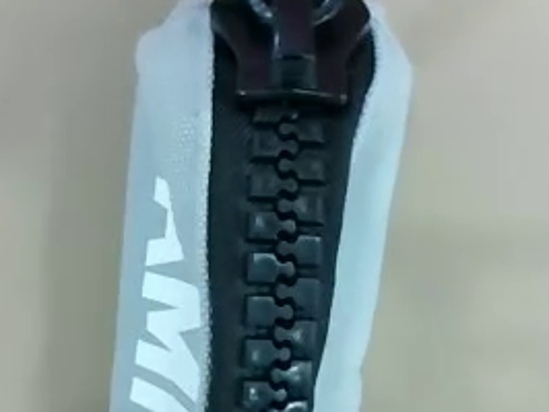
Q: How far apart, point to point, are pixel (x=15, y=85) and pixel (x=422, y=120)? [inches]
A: ~5.0 in
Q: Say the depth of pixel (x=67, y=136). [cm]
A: ~22.5 cm
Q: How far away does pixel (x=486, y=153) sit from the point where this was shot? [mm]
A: ~234 mm
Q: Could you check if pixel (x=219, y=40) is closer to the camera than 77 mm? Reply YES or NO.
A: NO
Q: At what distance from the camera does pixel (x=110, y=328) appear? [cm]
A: ~23.1 cm
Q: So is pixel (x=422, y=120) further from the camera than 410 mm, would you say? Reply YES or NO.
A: NO
